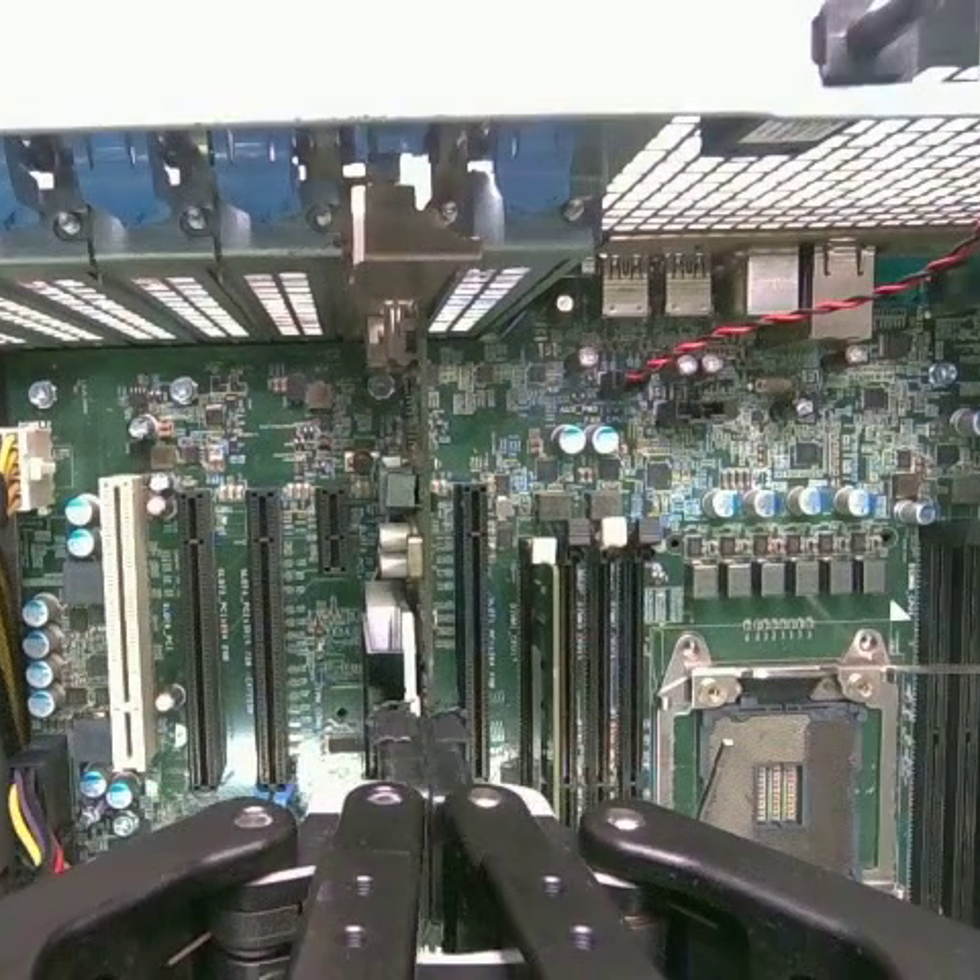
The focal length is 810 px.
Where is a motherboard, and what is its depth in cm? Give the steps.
Location: (652, 582)
Opposite edges: (21, 557), (923, 594)
Apparent size = sqrt((923 - 21)^2 + (594 - 557)^2) = 903 px
Real size: about 27.5 cm
Depth = focal length * real size / apparent size = 810 * 27.5 / 903 = 24.7 cm
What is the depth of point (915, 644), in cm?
24.7
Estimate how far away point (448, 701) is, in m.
0.243
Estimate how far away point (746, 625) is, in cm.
24.5
